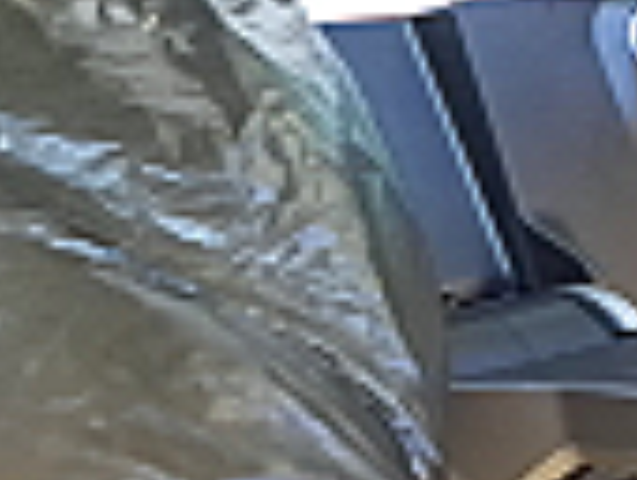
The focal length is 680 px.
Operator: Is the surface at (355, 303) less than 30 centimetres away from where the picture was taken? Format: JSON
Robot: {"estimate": true}
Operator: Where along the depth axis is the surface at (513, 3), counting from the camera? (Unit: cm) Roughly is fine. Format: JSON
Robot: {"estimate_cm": 58}
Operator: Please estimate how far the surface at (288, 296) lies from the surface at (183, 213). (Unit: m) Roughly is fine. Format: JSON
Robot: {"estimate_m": 0.03}
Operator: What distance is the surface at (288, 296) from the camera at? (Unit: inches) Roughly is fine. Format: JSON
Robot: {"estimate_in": 5}
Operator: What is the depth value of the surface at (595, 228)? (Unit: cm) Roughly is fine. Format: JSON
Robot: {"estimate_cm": 56}
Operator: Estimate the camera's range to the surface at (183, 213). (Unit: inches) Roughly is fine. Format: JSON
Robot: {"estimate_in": 6}
